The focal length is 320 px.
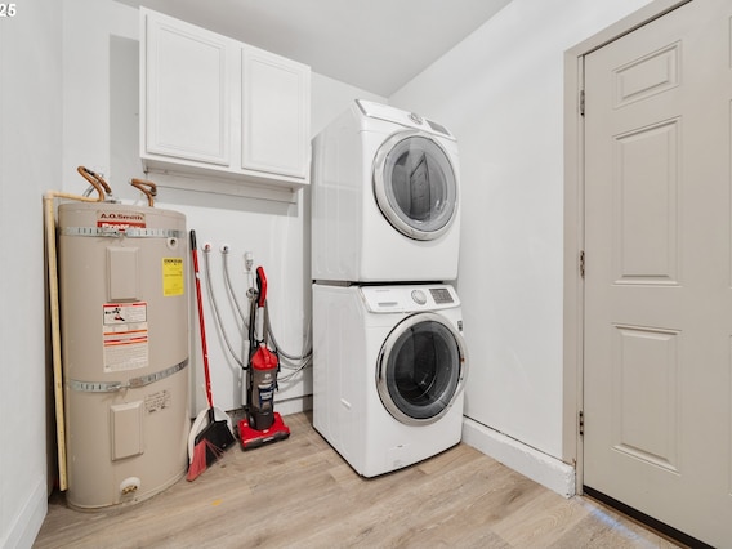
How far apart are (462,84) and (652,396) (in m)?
2.03

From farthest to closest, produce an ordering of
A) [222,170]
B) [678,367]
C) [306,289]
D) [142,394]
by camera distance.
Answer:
[306,289] > [222,170] > [142,394] > [678,367]

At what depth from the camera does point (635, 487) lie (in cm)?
135

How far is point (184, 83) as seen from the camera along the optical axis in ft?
5.67

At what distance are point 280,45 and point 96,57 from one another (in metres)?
1.06

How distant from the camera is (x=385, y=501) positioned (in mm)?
1472

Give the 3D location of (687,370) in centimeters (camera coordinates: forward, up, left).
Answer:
(122, -37, -123)

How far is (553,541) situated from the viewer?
4.10 feet

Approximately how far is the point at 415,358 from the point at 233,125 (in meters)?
1.68

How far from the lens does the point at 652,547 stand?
1.21 metres

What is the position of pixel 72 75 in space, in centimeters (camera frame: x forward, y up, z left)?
(181, 110, 162)

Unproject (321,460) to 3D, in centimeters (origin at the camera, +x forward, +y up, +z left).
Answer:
(180, -103, 24)

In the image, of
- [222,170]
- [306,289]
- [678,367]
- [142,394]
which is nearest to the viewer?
[678,367]

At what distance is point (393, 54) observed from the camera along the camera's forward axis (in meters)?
2.31

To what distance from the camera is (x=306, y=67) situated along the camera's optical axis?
207 centimetres

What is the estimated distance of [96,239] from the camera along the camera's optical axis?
138cm

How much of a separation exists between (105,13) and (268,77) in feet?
3.15

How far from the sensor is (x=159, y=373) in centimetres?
151

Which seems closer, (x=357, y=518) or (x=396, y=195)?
(x=357, y=518)

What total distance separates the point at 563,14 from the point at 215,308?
8.31ft

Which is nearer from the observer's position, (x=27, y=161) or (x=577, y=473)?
(x=27, y=161)

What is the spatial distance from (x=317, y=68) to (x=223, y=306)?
1.91m
